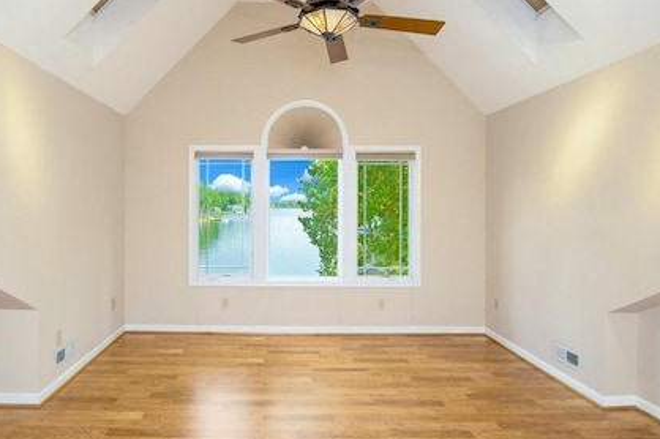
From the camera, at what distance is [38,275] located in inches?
128

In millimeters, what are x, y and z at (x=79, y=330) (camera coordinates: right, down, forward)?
(-2194, 975, 3934)

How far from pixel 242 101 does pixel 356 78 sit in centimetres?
129

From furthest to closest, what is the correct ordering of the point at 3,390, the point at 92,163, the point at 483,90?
the point at 483,90
the point at 92,163
the point at 3,390

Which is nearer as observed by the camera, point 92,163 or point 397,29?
point 397,29

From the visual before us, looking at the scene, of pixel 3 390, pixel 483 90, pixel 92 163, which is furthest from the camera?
pixel 483 90

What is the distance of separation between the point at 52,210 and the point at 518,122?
427 cm

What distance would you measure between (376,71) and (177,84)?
2210 millimetres

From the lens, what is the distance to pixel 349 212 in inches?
218

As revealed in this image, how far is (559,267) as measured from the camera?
427 cm

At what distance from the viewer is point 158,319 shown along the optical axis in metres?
5.19

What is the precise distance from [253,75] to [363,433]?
386cm

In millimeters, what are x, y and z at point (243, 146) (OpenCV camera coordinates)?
(-985, -822, 5324)

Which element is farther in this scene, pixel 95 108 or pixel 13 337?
pixel 95 108

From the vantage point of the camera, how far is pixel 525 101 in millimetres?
4805

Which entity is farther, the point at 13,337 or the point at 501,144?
the point at 501,144

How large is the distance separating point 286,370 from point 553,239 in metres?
2.54

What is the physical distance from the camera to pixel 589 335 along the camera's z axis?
388 cm

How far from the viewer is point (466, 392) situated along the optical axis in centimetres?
384

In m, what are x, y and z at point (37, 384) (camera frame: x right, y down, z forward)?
(-2.11, 1.19, 3.19)

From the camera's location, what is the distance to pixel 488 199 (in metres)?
5.58

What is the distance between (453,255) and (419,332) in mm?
951

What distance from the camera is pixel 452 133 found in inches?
220
